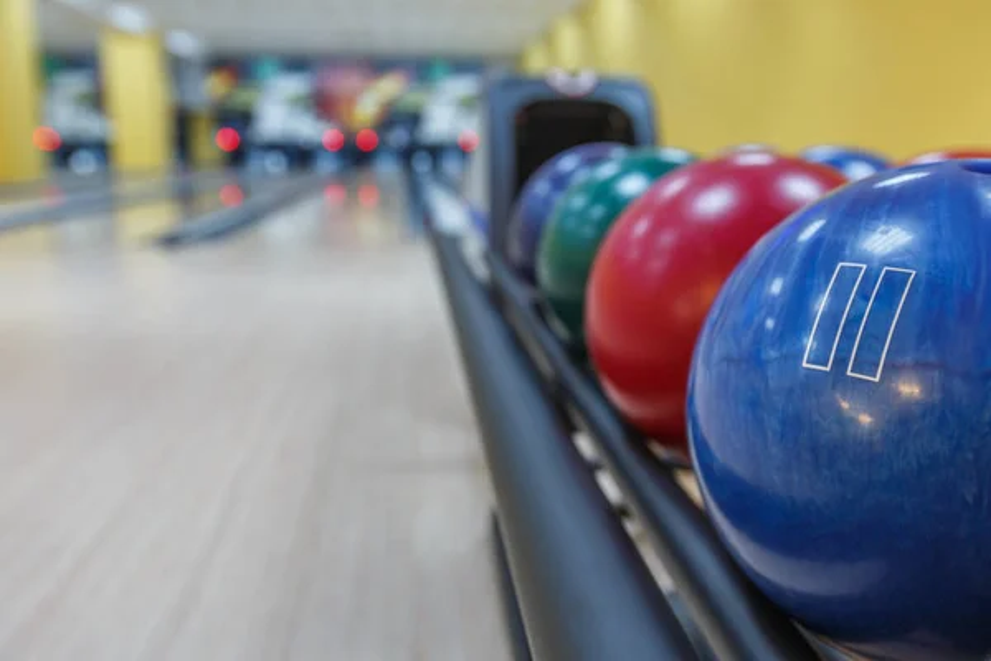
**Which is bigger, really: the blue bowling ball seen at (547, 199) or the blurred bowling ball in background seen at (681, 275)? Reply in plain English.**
By real-world size, the winner out of the blue bowling ball seen at (547, 199) and the blurred bowling ball in background seen at (681, 275) is the blurred bowling ball in background.

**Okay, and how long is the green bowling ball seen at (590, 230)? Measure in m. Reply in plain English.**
The longest visible dimension of the green bowling ball seen at (590, 230) is 0.20 meters.

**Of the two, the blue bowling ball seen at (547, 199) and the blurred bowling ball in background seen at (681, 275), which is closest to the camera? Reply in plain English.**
From the camera's viewpoint, the closer of the blue bowling ball seen at (547, 199) and the blurred bowling ball in background seen at (681, 275) is the blurred bowling ball in background.

